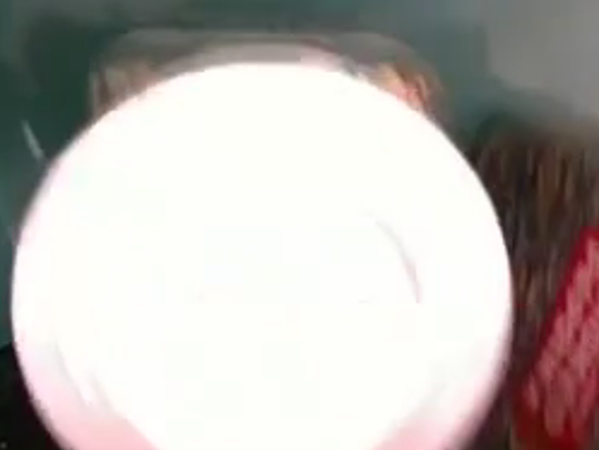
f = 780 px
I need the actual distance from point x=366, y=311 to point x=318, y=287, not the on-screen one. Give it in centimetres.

0.5cm

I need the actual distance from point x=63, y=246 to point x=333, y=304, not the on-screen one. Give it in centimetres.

2.4cm

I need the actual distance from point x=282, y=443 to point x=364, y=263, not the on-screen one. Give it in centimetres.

1.7cm

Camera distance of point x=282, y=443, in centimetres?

6.8cm

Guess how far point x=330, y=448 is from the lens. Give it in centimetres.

6.9cm

